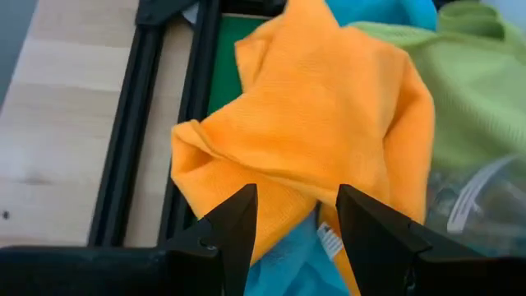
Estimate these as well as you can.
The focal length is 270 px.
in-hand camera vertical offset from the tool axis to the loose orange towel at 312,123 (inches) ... up by 0.7
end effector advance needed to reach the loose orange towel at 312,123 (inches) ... 2.2
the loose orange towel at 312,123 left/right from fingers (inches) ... right by 0.7
